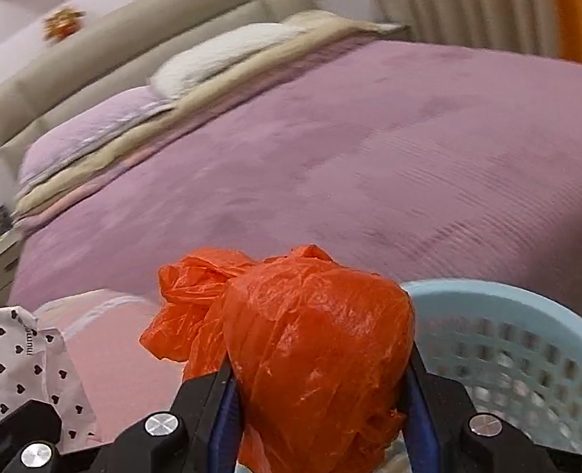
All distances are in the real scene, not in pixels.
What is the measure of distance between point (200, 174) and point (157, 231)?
0.247m

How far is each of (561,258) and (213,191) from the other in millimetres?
783

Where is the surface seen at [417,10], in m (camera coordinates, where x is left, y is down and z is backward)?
(-0.668, -1.244, -2.047)

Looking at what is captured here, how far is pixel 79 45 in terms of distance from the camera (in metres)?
1.770

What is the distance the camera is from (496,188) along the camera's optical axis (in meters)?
0.642

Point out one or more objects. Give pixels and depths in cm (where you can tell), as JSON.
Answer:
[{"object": "knotted orange plastic bag", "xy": [311, 360], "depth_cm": 10.3}, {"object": "wrapper", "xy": [31, 373]}]

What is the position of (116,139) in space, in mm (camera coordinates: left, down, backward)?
(673, -370, -1521)

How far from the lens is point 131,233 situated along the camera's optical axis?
1049 millimetres

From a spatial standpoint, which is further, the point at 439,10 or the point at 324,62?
the point at 439,10

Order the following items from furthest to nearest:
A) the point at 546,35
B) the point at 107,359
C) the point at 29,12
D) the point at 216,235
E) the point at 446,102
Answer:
the point at 29,12 > the point at 546,35 > the point at 446,102 > the point at 216,235 > the point at 107,359

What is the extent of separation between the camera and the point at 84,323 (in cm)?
41.8

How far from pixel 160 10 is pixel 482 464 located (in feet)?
7.365

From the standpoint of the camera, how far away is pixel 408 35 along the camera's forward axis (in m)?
2.185

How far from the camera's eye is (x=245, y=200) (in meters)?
0.933

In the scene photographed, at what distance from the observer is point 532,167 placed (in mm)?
649

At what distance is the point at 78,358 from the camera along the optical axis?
0.378 meters

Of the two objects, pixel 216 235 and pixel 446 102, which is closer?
pixel 216 235

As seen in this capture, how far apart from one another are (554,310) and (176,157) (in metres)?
1.312
